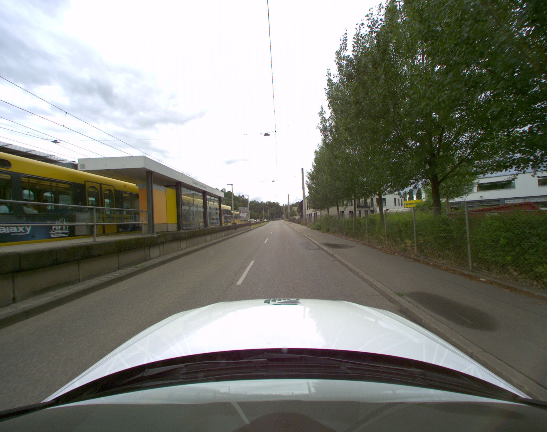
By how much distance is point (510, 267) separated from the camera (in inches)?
167

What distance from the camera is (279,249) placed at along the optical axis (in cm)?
1062

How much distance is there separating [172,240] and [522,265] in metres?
10.4

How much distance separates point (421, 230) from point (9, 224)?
10.5m

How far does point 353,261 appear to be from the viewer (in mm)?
6705

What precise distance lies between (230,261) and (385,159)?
6.34m

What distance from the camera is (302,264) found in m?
7.05

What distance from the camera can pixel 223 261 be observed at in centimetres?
779

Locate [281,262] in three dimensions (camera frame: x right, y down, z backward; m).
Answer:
(0.29, 1.55, -7.29)

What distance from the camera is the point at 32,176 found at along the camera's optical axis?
6567 mm

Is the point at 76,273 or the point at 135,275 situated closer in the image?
the point at 76,273

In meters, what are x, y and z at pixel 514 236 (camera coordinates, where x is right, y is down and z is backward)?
(4.52, 0.37, -3.96)

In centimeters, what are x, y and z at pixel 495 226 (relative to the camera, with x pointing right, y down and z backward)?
(450, 21, -428)

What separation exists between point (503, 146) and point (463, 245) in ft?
7.58

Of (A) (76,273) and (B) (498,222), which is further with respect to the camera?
(A) (76,273)

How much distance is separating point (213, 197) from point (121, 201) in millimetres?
6389

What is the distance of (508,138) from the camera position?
417 centimetres

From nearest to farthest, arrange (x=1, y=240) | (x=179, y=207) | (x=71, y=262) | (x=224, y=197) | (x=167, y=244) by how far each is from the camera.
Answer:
(x=71, y=262) → (x=1, y=240) → (x=167, y=244) → (x=179, y=207) → (x=224, y=197)

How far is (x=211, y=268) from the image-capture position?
266 inches

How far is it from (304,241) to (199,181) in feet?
24.2

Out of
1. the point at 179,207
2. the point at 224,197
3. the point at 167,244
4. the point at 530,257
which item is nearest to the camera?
the point at 530,257

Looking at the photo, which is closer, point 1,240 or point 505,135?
point 505,135

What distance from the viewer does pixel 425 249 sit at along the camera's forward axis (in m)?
6.72
